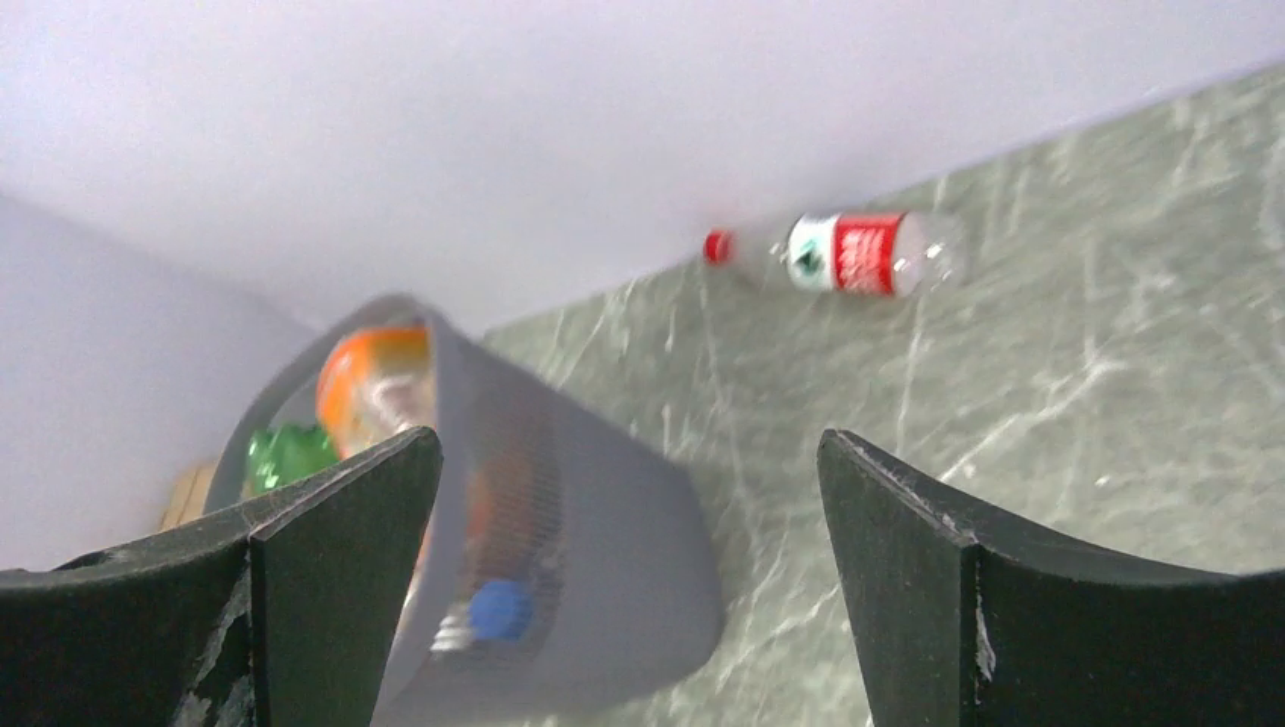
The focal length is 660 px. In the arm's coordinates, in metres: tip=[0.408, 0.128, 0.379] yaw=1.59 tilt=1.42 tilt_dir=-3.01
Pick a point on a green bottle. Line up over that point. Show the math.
Green bottle: at (291, 453)
Going straight down, the gripper lands at: (998, 623)
Gap right in the image ≈ -0.366 m
Gap up in the image ≈ 0.106 m
Image right, in the arm's axes = (cos(yaw), sin(yaw)) = (cos(1.59), sin(1.59)) = (-0.019, 1.000)
Image up, in the arm's axes = (-sin(yaw), cos(yaw)) = (-1.000, -0.019)
Move = gap right × image right + gap up × image up = -0.366 × (-0.019, 1.000) + 0.106 × (-1.000, -0.019) = (-0.099, -0.368) m
New position = tip + move = (0.408, 0.128) + (-0.099, -0.368) = (0.309, -0.240) m
Length of the move = √((-0.099)² + (-0.368)²) = 0.381 m
Already lined up (within 0.02 m)? 0.381 ≥ 0.02, so no
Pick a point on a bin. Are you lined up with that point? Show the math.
Bin: at (564, 617)
Going straight down, the gripper lands at: (998, 623)
Gap right in the image ≈ -0.195 m
Gap up in the image ≈ -0.001 m
Image right, in the arm's axes = (cos(yaw), sin(yaw)) = (cos(1.59), sin(1.59)) = (-0.019, 1.000)
Image up, in the arm's axes = (-sin(yaw), cos(yaw)) = (-1.000, -0.019)
Move = gap right × image right + gap up × image up = -0.195 × (-0.019, 1.000) + (-0.001) × (-1.000, -0.019) = (0.005, -0.195) m
New position = tip + move = (0.408, 0.128) + (0.005, -0.195) = (0.413, -0.067) m
Length of the move = √(0.005² + (-0.195)²) = 0.195 m
Lined up (within 0.02 m)? 0.195 ≥ 0.02, so no
